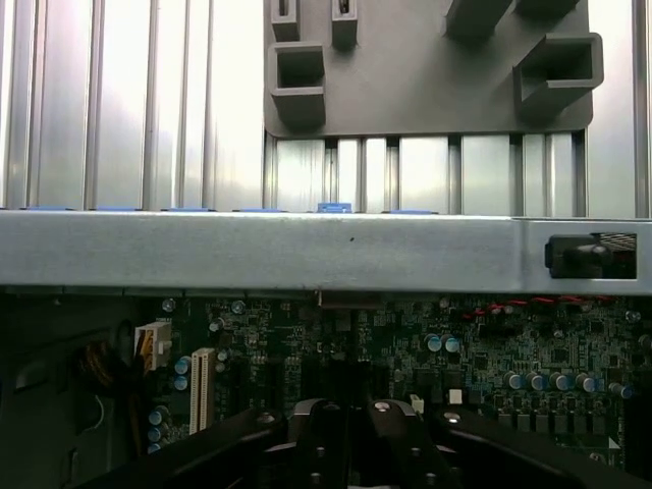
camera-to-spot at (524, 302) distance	23.2 centimetres
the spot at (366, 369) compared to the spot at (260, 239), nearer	The spot at (260, 239)
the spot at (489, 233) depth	8.7 centimetres
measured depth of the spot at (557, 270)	8.6 centimetres
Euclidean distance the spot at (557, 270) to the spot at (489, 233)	1.7 centimetres
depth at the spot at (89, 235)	9.0 centimetres
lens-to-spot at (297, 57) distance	23.0 centimetres
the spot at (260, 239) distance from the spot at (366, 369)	16.6 centimetres
